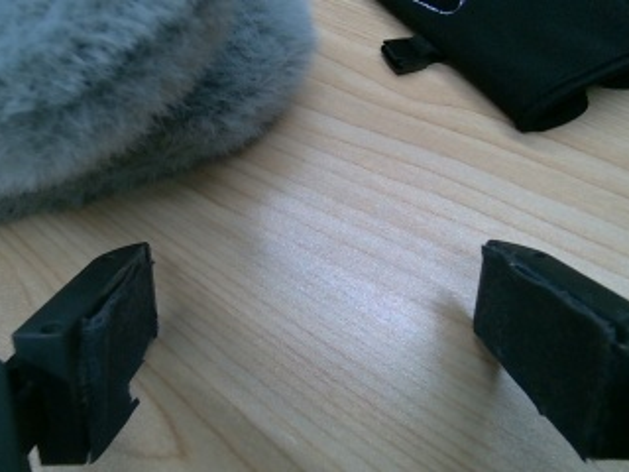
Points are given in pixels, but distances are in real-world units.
I'm wondering how far the spot at pixel [289, 177] is from the spot at pixel [331, 311]. Reply in plain English. Estimated: 4.2 cm.
Between the spot at pixel [341, 217] and the spot at pixel [451, 272], how far is it? Reply in plain English. 3.2 cm
Kindly provide the distance between the spot at pixel [32, 292] and the spot at pixel [527, 238]. Reply in plain English. ~13.1 cm
Guess how far the spot at pixel [32, 292] is from the lens. Reply in plain English. Around 10.2 cm.
The spot at pixel [331, 311] is how far from the camera? Reply in plain English. It's 10.6 cm away.
